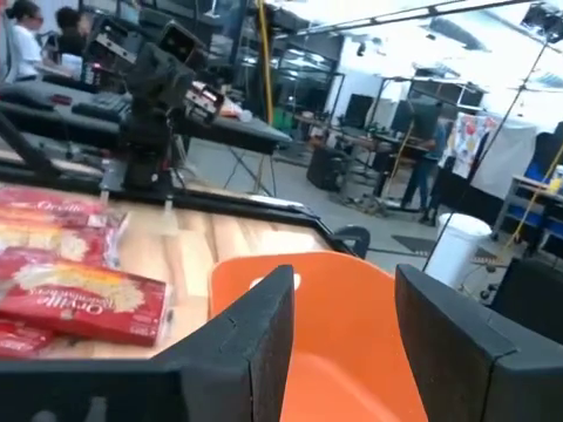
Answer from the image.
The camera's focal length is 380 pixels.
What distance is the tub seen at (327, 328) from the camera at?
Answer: 39 centimetres
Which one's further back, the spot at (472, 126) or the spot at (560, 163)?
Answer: the spot at (472, 126)
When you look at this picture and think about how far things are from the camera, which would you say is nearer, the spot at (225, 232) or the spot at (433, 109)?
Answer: the spot at (225, 232)
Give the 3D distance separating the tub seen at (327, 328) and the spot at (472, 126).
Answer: 445 centimetres
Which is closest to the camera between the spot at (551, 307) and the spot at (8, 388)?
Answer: the spot at (8, 388)
